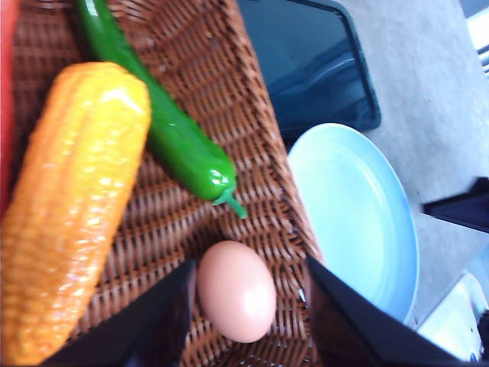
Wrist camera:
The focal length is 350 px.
To reach the plate seen at (352, 194), the pepper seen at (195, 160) would have to move horizontally in the image, toward the right.
With the plate seen at (352, 194) as the reference, the basket seen at (192, 43) lies to the left in the picture.
The egg sits, compared with the plate seen at (352, 194), to the left in the photo.
In image terms, the vertical direction the plate seen at (352, 194) must move to reach the basket seen at (192, 43) is up.
Pushing the egg to the plate seen at (352, 194) moves it, in depth from the camera, farther
